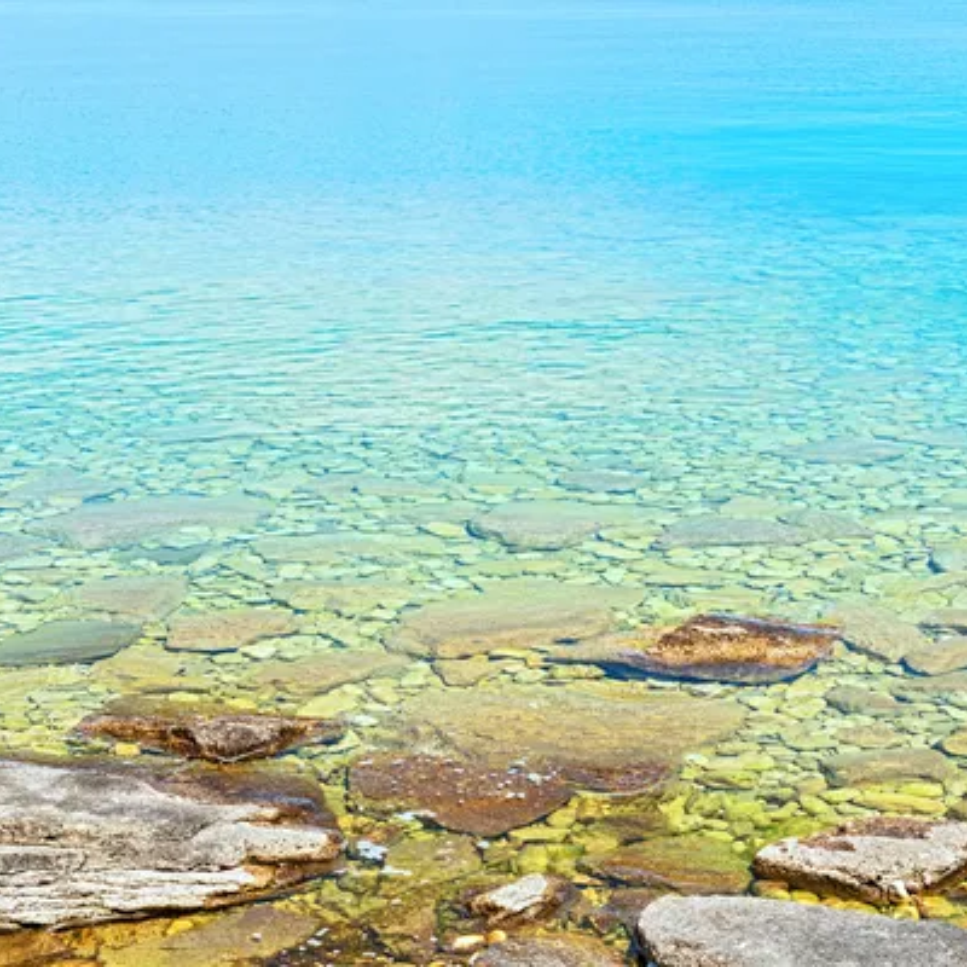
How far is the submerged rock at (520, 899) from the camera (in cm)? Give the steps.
Edges: (470, 914), (571, 886)
Actual size ≈ 33.5 cm
Apparent size = √((571 − 470)² + (914 − 886)²) = 105 px
Focal length ≈ 1880 px
Distance = focal length × actual size / apparent size = 1880 × 33.5 / 105 = 599.8 cm
